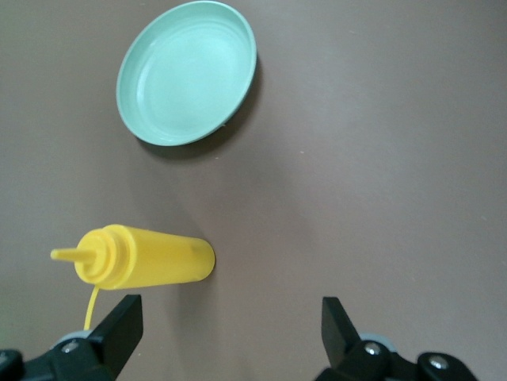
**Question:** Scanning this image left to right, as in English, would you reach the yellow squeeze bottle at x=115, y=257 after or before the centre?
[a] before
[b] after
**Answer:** a

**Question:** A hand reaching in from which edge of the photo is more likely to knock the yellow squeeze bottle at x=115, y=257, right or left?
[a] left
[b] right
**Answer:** a

